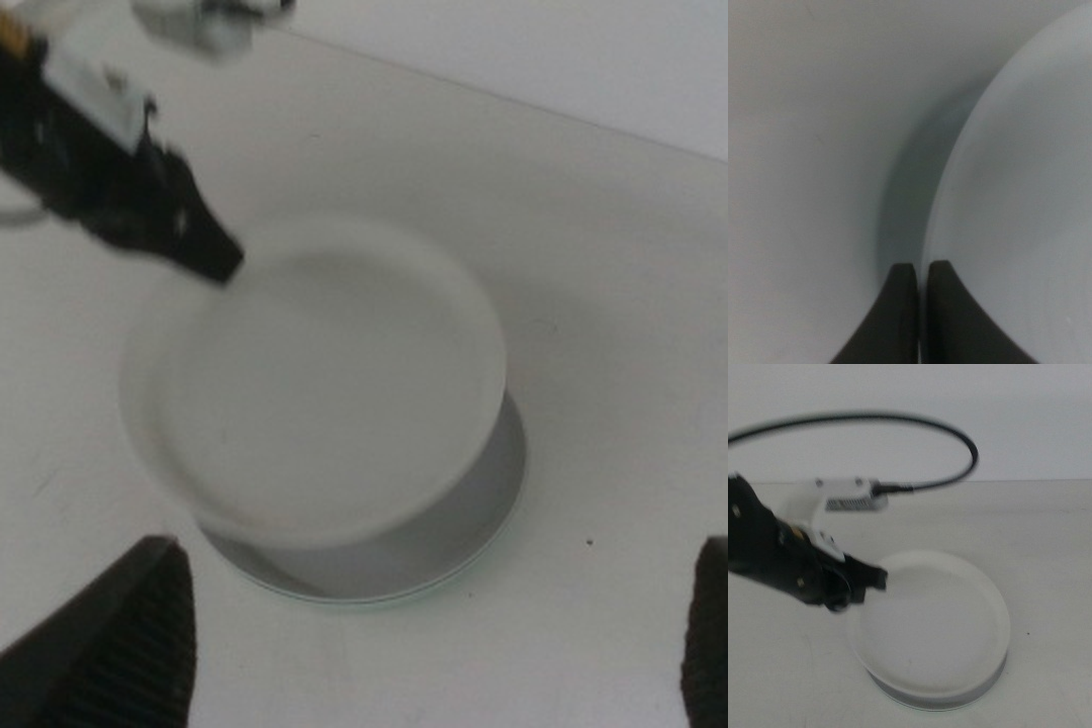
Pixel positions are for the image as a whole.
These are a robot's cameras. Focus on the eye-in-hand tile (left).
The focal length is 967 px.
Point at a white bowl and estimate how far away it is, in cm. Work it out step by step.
Location: (328, 386)
Edges: (162, 483), (474, 281)
Apparent size = √((474 - 162)² + (483 - 281)²) = 372 px
Actual size ≈ 18.9 cm
Depth = focal length × actual size / apparent size = 967 × 18.9 / 372 = 49.1 cm
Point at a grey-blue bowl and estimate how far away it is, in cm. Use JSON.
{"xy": [488, 491], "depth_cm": 51.6}
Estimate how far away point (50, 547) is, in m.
0.523
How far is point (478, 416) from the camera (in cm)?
46.5
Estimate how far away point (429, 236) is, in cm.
65.1
